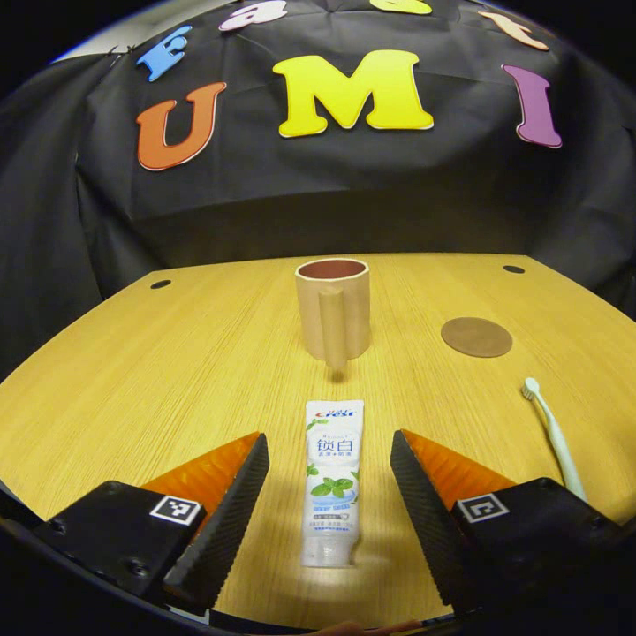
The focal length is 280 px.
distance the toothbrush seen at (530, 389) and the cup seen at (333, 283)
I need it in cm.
20.0
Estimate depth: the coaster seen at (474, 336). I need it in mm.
290
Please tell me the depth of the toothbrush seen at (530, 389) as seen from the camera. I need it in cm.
19.3
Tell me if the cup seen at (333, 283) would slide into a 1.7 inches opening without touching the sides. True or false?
false
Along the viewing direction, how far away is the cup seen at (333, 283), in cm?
23.0
